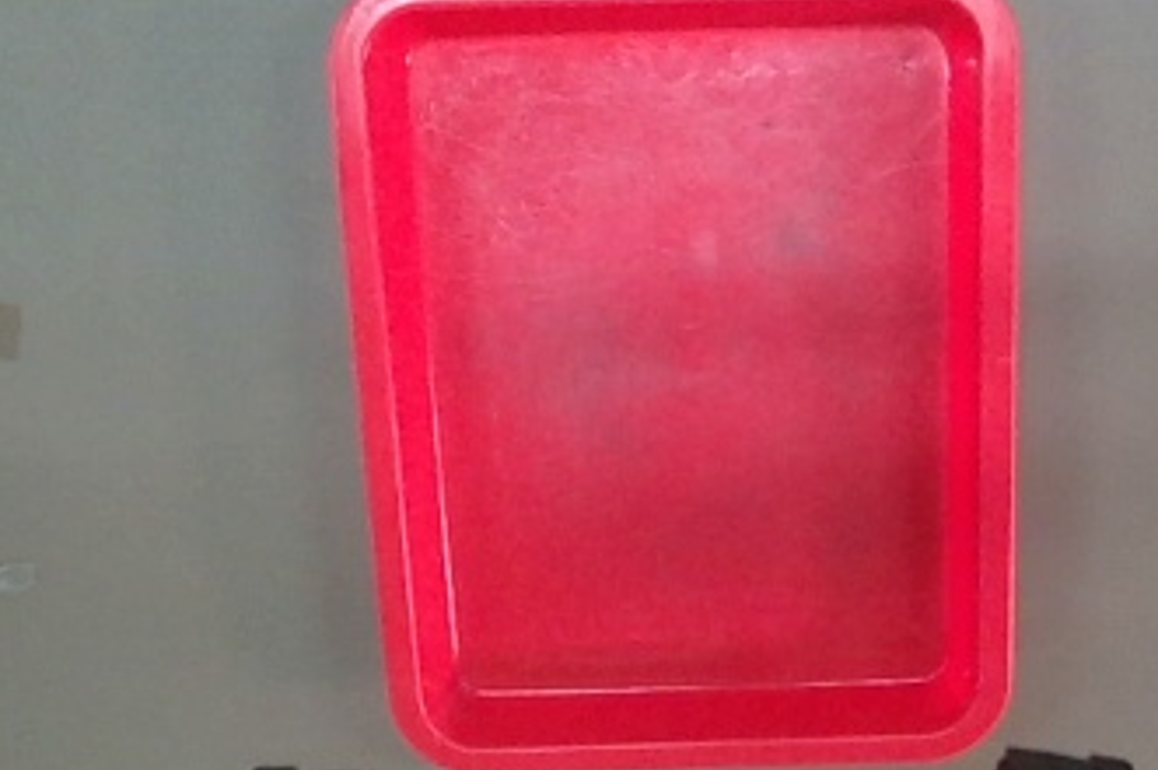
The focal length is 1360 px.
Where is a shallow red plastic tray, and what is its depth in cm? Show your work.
Location: (680, 218)
Endpoints: (357, 377), (1011, 357)
Apparent span = sqrt((1011 - 357)^2 + (377 - 357)^2) = 654 px
Physical span ≈ 26.3 cm
Distance = focal length * physical span / apparent span = 1360 * 26.3 / 654 = 54.7 cm
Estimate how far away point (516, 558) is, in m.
0.588
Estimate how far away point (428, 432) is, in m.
0.570
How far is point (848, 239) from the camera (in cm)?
56.0
